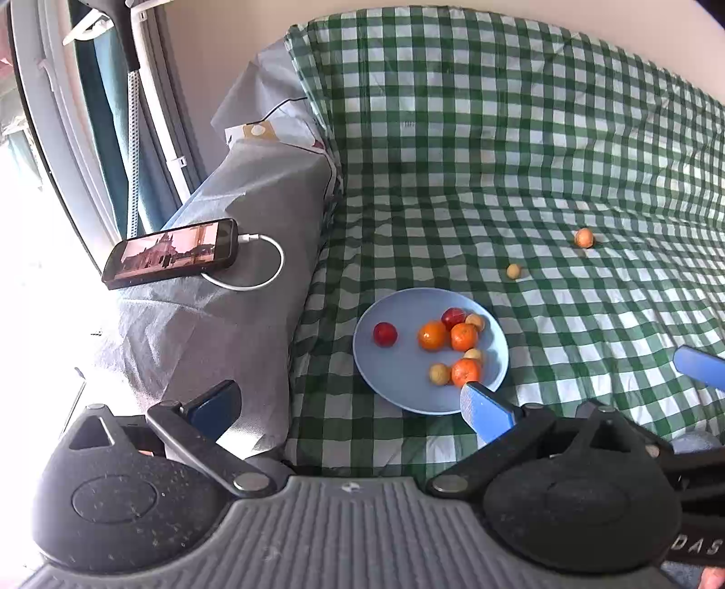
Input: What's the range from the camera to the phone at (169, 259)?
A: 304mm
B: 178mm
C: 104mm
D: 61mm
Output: A
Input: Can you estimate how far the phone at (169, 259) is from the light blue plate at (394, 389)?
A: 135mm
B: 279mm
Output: B
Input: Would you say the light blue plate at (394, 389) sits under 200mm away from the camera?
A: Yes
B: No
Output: B
